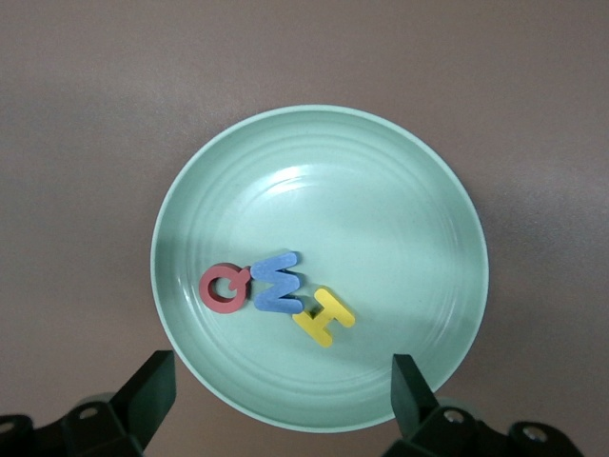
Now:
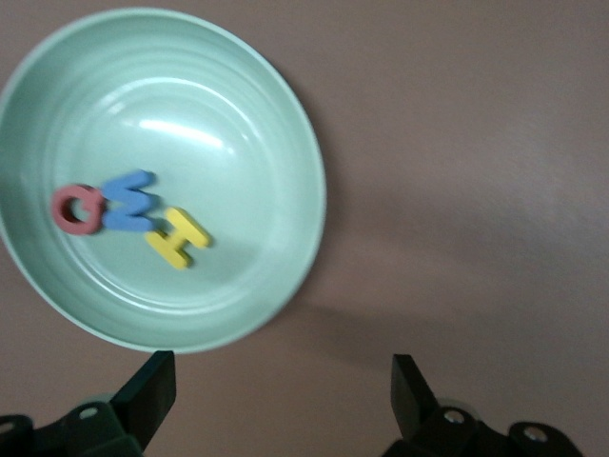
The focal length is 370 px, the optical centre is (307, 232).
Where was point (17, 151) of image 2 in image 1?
[173, 236]
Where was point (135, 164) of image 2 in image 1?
[282, 244]
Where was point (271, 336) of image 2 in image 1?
hidden
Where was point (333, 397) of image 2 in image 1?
out of view
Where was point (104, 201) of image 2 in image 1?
[252, 281]
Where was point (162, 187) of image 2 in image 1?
[308, 265]
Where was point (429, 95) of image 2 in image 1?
[588, 171]
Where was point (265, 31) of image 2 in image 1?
[416, 113]
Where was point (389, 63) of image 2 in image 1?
[546, 140]
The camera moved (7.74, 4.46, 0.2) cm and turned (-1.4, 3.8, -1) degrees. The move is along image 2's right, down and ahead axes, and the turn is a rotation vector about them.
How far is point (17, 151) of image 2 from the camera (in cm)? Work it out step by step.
In image 1: (173, 236)
Lens distortion: small
Corrected for the turn = (173, 236) rotated by (1.4, -3.8, 1) degrees = (145, 224)
Disparity in x = 145 - 17 = 128 px
Pixels from centre = 145 - 307 = -162 px
Depth = (focal length * move right - pixels from centre * move ahead) / disparity = (370 * 7.74 - (-162) * 0.2) / 128 = (2863.8 - (-32.4)) / 128 = 2896.2 / 128 = 22.6 cm
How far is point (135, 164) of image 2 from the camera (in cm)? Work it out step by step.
In image 1: (282, 244)
Lens distortion: small
Corrected for the turn = (282, 244) rotated by (1.4, -3.8, 1) degrees = (257, 234)
Disparity in x = 257 - 135 = 122 px
Pixels from centre = 257 - 307 = -50 px
Depth = (focal length * move right - pixels from centre * move ahead) / disparity = (370 * 7.74 - (-50) * 0.2) / 122 = (2863.8 - (-10)) / 122 = 2873.8 / 122 = 23.6 cm
